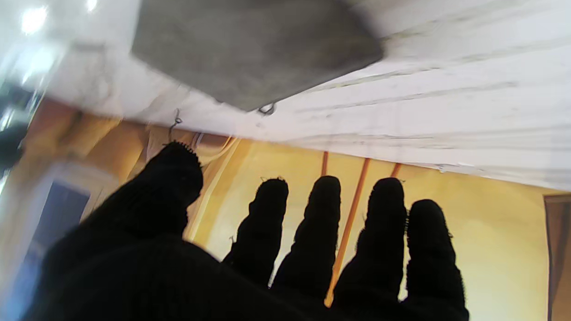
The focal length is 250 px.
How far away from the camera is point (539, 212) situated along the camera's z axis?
408 mm

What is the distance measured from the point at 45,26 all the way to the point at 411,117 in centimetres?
46.5

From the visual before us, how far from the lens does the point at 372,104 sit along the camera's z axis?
0.303m

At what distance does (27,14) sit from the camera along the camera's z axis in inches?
11.33

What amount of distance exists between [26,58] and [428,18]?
63.0cm

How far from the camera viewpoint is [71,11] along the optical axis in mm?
258

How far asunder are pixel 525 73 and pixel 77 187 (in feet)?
3.441

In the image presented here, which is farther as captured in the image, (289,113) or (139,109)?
(139,109)

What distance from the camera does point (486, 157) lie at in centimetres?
36.4

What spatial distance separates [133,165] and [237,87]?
0.585m

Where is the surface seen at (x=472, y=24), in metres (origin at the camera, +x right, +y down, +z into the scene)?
(0.120, -0.087, 0.161)

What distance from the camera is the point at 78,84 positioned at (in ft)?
1.651

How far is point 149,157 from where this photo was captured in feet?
2.432

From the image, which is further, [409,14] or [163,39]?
[163,39]

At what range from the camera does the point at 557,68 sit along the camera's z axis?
17.7 cm

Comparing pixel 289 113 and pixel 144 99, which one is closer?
pixel 289 113

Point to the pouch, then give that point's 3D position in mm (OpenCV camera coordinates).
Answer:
[248,44], at (-35, -108, 235)

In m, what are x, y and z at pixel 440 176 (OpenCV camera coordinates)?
(0.293, 0.030, 0.478)
